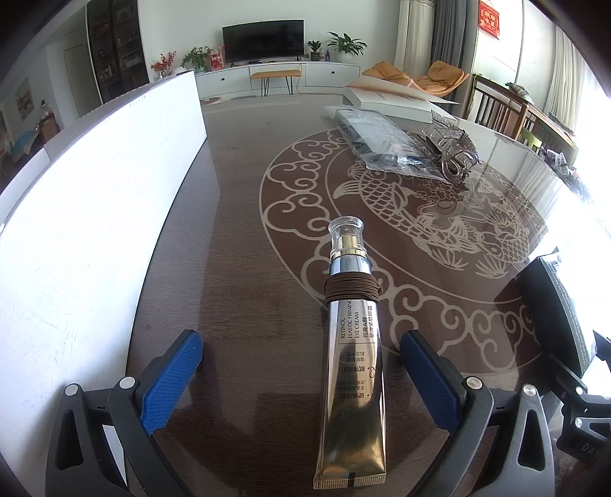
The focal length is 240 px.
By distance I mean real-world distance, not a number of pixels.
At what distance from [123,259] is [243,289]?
0.250ft

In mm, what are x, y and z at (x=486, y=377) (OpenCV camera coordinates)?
(109, 65, 93)

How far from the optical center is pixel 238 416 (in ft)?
0.297

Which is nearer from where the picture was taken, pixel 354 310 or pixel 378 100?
pixel 354 310

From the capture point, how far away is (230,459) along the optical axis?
0.077 m

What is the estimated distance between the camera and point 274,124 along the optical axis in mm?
278

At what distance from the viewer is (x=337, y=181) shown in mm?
193

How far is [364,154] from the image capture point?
210mm

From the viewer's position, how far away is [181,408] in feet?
0.297

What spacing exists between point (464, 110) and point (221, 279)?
8.670 ft

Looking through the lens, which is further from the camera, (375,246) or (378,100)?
(378,100)

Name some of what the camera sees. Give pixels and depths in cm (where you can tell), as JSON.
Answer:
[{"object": "white flat box", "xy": [390, 99], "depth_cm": 32.3}, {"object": "gold eye-cream tube", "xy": [353, 363], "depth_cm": 8.8}, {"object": "clear plastic bag", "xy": [378, 141]}, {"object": "brown table", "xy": [237, 267], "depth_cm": 14.0}, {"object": "rhinestone hair clip", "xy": [455, 149], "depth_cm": 18.0}, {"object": "white board", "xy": [96, 191]}]

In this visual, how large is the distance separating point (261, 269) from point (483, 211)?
0.218m

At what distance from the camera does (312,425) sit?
8.9 cm

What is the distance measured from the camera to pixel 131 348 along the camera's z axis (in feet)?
0.349

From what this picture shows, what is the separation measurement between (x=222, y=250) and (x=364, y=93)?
392 millimetres

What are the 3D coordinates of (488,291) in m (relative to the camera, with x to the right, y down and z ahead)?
(0.135, 0.019, 0.127)

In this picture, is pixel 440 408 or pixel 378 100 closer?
pixel 440 408
